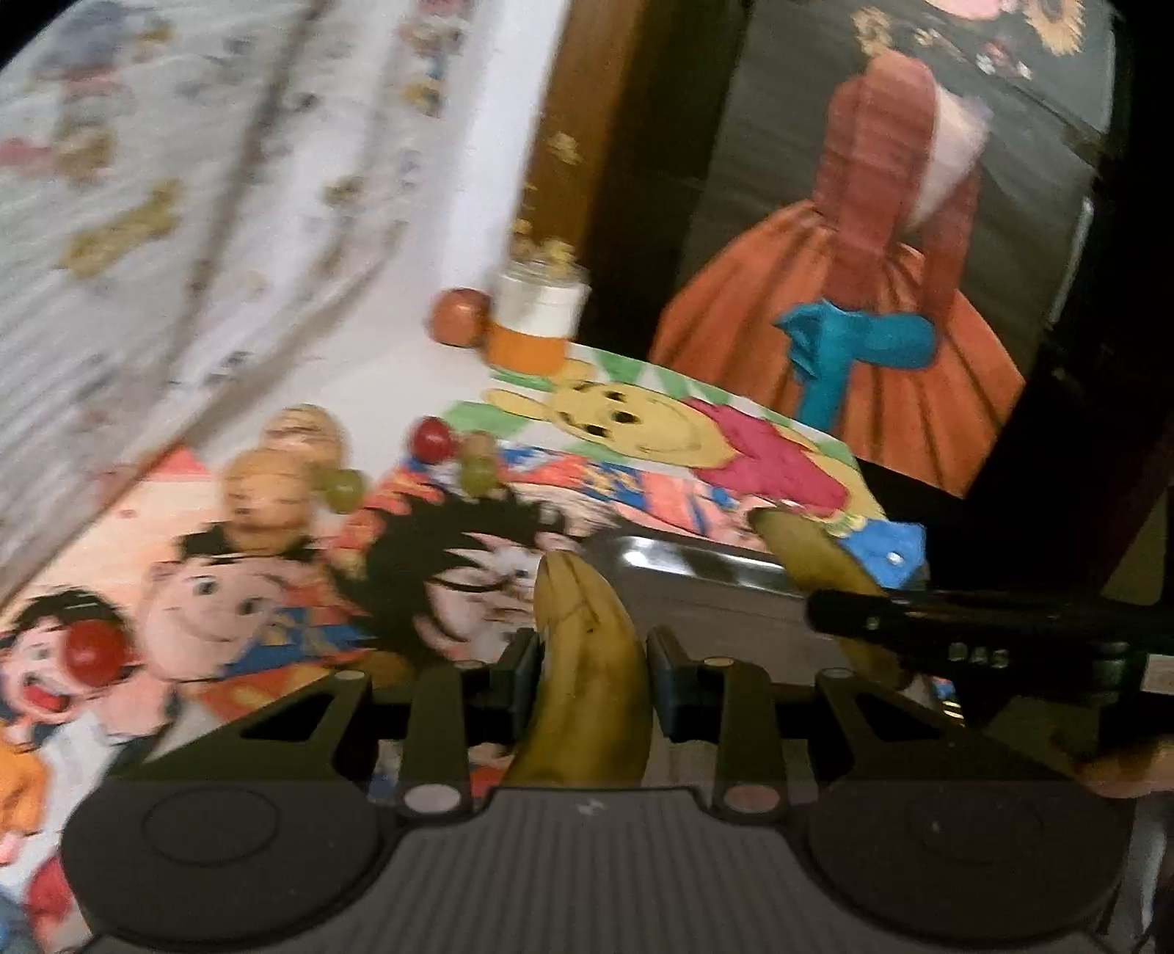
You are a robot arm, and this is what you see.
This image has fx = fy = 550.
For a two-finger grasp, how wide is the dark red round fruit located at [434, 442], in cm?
About 3.1 centimeters
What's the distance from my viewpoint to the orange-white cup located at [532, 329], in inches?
About 19.1 inches
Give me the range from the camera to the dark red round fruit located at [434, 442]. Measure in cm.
About 34.7 centimeters
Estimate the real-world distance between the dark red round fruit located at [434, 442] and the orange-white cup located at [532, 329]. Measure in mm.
About 191 millimeters
